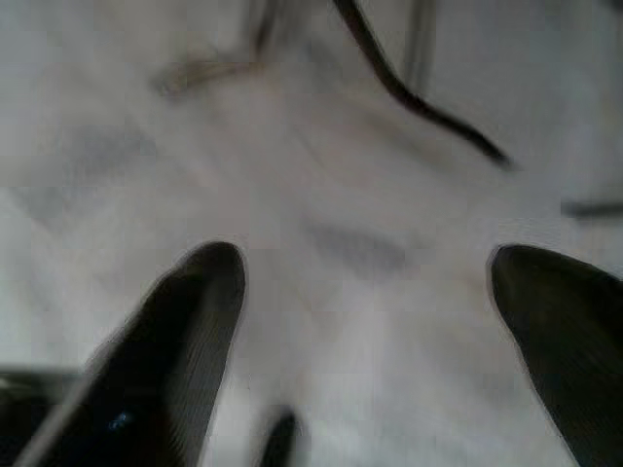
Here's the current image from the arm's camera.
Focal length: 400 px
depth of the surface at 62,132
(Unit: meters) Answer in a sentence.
The camera sees the surface at 62,132 at a depth of 0.787 meters.
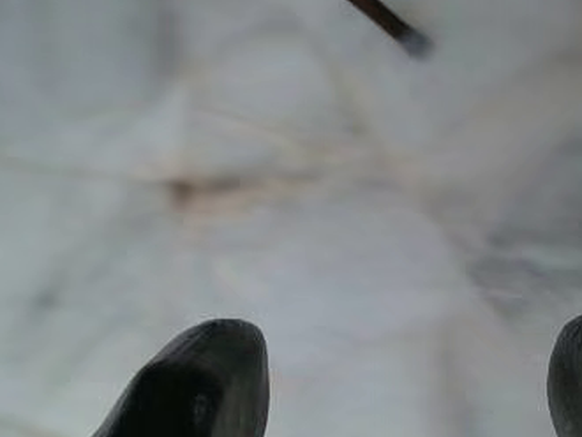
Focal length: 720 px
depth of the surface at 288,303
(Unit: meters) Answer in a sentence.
The camera sees the surface at 288,303 at a depth of 0.807 meters.
